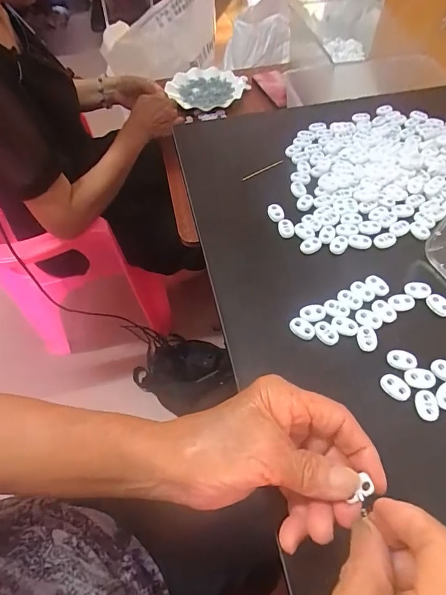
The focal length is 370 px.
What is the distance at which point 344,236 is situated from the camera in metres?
0.376

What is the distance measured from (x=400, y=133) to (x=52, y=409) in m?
0.488

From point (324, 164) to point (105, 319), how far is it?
2.691 feet

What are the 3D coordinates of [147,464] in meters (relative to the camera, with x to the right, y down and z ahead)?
(-0.043, 0.095, 0.213)

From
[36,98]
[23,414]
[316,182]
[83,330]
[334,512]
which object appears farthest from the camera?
[83,330]

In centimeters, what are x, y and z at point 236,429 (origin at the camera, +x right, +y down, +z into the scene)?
(0.7, 7.2, 20.5)

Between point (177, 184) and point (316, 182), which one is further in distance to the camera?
point (177, 184)

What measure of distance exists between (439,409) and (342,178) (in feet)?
0.846

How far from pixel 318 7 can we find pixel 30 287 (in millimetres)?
1322

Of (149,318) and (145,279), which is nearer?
(145,279)

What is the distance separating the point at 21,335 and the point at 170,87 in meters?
1.669

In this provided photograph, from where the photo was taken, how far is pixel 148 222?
2.594 ft

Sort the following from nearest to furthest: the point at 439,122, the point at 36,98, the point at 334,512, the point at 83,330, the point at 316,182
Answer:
the point at 334,512 < the point at 316,182 < the point at 439,122 < the point at 36,98 < the point at 83,330

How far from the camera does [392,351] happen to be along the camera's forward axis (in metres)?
0.306

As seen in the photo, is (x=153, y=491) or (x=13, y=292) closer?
(x=153, y=491)

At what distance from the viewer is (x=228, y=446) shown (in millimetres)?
200

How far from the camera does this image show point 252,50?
3.960 feet

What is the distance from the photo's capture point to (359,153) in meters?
0.437

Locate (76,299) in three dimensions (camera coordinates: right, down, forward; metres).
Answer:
(-0.396, 0.006, 1.009)

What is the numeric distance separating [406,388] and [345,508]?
4.70 inches

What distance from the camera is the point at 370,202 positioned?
39.8 centimetres

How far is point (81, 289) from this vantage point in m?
0.983

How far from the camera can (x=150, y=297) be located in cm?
102.2
